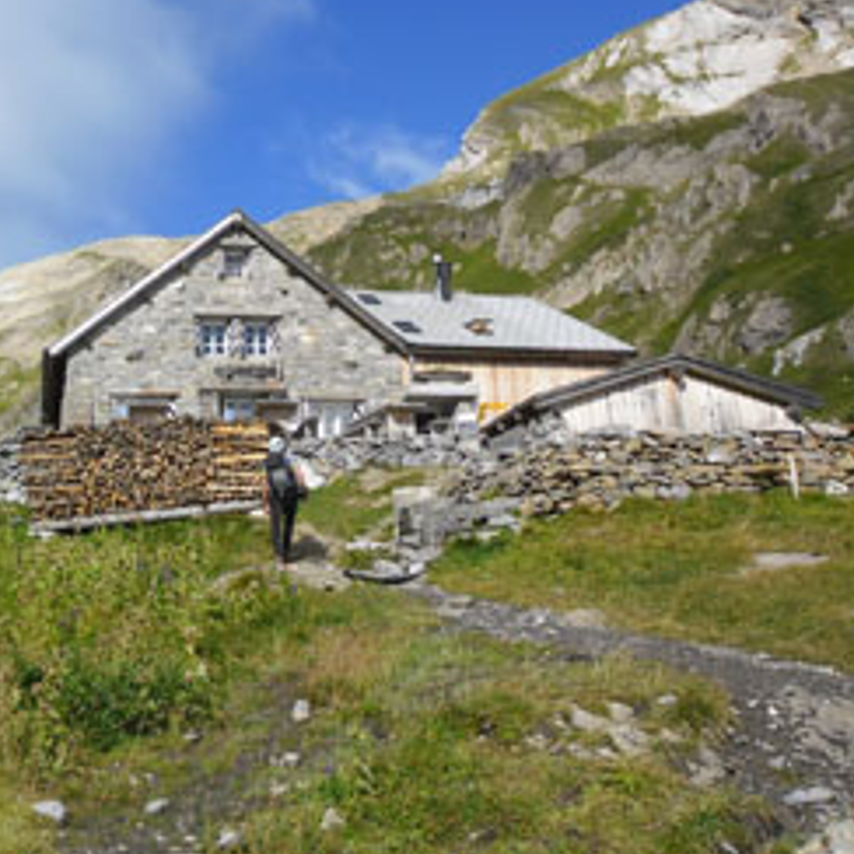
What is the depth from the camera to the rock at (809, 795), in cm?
545.0
